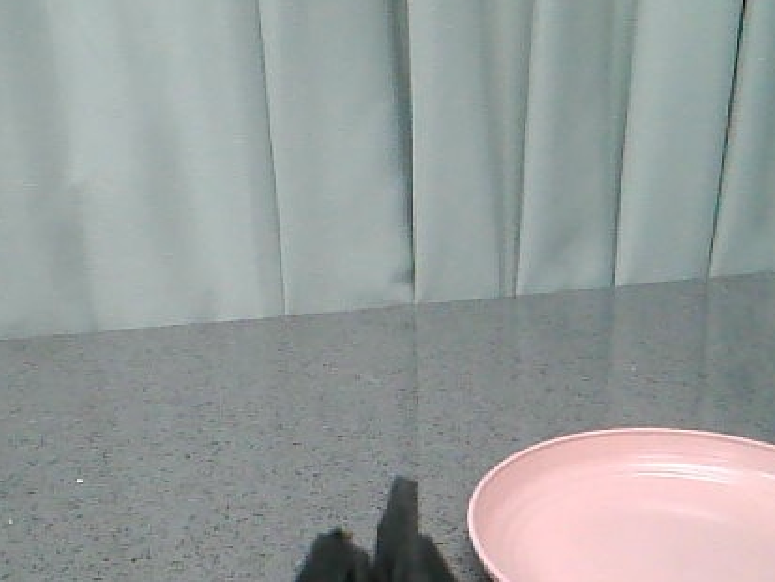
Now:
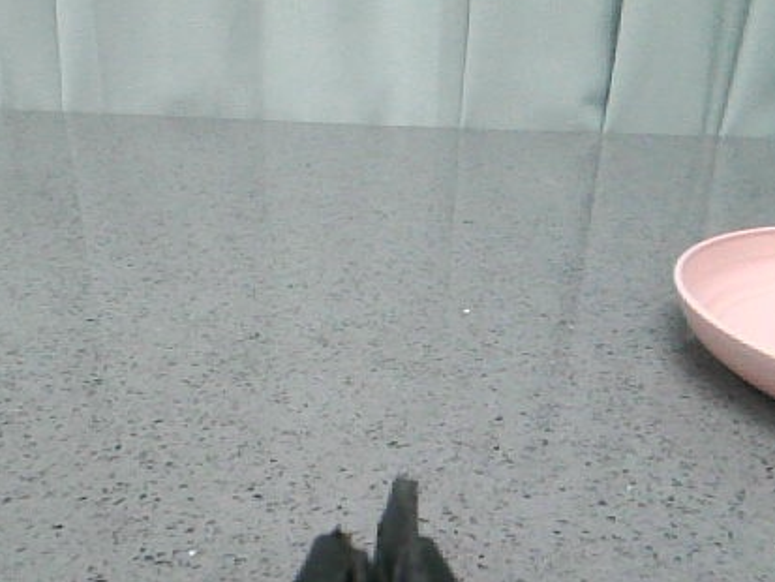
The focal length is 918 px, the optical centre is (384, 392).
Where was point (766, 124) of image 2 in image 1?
[556, 278]
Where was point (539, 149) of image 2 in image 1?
[359, 333]
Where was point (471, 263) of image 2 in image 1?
[301, 497]
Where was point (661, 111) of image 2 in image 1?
[464, 278]
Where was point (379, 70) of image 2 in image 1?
[203, 272]
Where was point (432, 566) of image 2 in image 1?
on the gripper
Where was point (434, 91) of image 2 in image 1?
[257, 284]
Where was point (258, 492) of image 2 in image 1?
out of view
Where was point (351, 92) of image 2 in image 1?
[180, 294]
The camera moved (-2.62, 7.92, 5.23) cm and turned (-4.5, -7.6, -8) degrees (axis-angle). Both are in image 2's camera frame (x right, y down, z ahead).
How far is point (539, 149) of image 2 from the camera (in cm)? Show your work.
In image 1: (359, 333)
Lens distortion: small
Corrected for the turn = (359, 333) rotated by (4.5, 7.6, 8) degrees = (495, 265)
Parallax in y = 265 − 149 = 116 px
Pixels from centre = 265 − 392 = -127 px
Depth = (focal length × move down − pixels from centre × move ahead) ÷ parallax = (918 × 7.92 − (-127) × 5.23) ÷ 116 = (7270.56 − (-664.21)) ÷ 116 = 7934.77 ÷ 116 = 68.4 cm
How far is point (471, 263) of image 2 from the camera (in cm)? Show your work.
In image 1: (301, 497)
Lens distortion: small
Corrected for the turn = (301, 497) rotated by (4.5, 7.6, 8) degrees = (414, 420)
Parallax in y = 420 − 263 = 157 px
Pixels from centre = 420 − 392 = 28 px
Depth = (focal length × move down − pixels from centre × move ahead) ÷ parallax = (918 × 7.92 − 28 × 5.23) ÷ 157 = (7270.56 − 146.44) ÷ 157 = 7124.12 ÷ 157 = 45.4 cm
